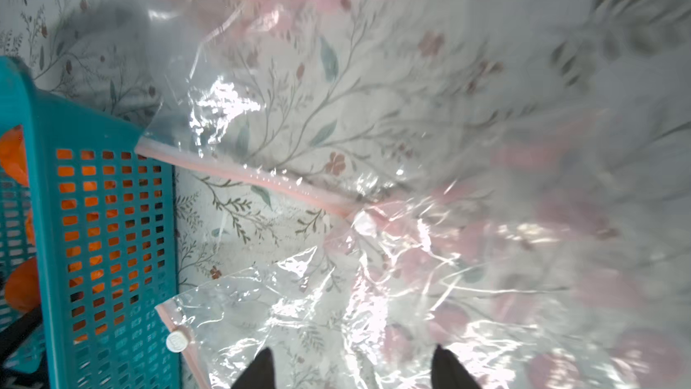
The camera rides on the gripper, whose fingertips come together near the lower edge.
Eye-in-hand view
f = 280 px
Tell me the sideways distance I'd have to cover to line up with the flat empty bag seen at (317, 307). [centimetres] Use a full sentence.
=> Measured left/right from the fingertips, the flat empty bag seen at (317, 307) sits 3.4 cm left.
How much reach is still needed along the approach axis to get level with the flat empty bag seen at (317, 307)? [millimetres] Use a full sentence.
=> Along the tool axis, the flat empty bag seen at (317, 307) sits beyond the tool tip by 101 mm.
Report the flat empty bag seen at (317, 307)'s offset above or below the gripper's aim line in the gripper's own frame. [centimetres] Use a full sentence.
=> The gripper's vertical error to the flat empty bag seen at (317, 307), expressed in its own frame, is 7.7 cm down.
